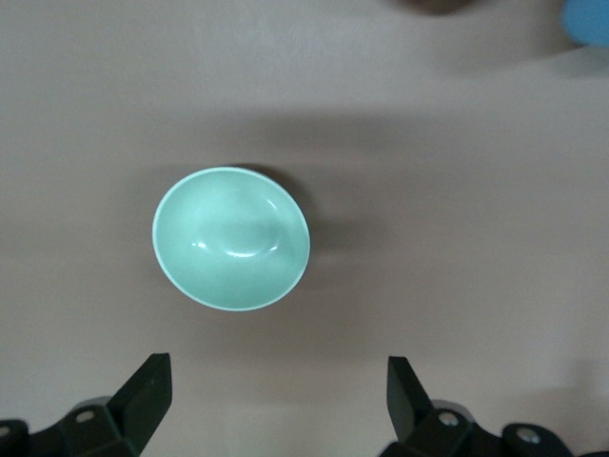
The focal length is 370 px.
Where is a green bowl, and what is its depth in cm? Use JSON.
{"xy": [231, 240], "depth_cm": 36.5}
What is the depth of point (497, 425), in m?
0.468
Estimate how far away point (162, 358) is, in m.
0.144
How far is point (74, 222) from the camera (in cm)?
36.7
